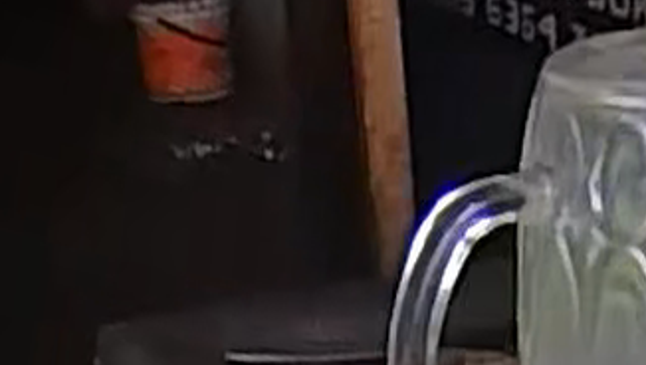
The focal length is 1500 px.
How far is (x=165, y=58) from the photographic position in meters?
2.735

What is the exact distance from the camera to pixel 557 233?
348mm

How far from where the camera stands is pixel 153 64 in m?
2.759

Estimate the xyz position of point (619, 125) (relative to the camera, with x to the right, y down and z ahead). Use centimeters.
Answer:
(6.4, -1.2, 33.6)

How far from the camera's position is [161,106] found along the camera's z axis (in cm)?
273.8

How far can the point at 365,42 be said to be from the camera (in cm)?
128.4

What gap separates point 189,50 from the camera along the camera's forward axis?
269.0 centimetres

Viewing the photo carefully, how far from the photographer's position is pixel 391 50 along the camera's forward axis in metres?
1.313

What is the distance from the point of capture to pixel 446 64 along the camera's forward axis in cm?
153.5

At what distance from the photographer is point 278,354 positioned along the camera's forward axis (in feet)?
1.997
